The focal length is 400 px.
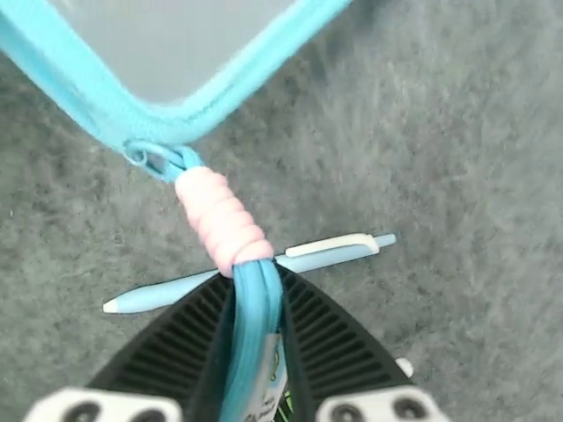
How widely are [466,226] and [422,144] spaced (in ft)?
0.172

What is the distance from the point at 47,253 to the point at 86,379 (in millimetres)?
63

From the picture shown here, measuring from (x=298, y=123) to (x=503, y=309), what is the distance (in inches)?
6.24

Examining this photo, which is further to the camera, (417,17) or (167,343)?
(417,17)

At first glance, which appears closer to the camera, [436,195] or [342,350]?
[342,350]

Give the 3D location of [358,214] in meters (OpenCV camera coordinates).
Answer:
(0.035, 0.001, 0.207)

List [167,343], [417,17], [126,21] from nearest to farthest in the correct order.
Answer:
1. [167,343]
2. [126,21]
3. [417,17]

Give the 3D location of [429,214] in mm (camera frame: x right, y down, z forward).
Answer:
(75, 1, 215)

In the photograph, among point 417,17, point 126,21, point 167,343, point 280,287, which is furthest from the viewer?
point 417,17

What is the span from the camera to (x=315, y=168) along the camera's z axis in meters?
0.201

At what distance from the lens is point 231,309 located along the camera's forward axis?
11.4 centimetres

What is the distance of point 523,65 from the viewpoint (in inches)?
8.57

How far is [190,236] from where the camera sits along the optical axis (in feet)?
0.628

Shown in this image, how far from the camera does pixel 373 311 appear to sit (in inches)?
8.44

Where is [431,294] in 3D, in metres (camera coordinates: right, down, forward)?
(0.078, 0.046, 0.220)

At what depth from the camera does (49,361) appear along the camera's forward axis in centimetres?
18.5

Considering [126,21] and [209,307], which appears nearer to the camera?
[209,307]

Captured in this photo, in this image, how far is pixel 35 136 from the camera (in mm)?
174

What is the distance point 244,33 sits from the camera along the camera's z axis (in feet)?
0.610

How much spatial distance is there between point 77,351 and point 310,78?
171 mm

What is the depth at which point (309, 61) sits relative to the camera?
0.638 ft

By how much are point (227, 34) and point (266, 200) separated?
79 millimetres

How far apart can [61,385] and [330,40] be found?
20.9cm
